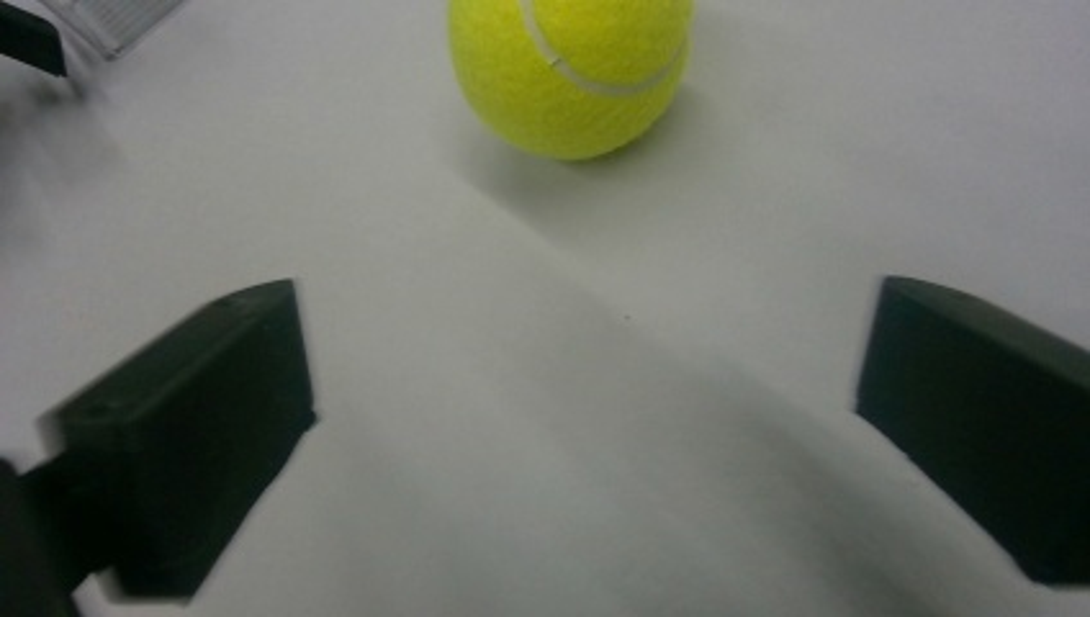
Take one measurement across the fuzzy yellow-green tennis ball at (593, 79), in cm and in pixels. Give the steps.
Physical size ~ 5.8 cm
Edge pixels: (458, 79), (679, 79)
Apparent size = 679 - 458 = 221 px
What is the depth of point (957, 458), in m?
0.07
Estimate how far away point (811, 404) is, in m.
0.13
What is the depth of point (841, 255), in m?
0.14
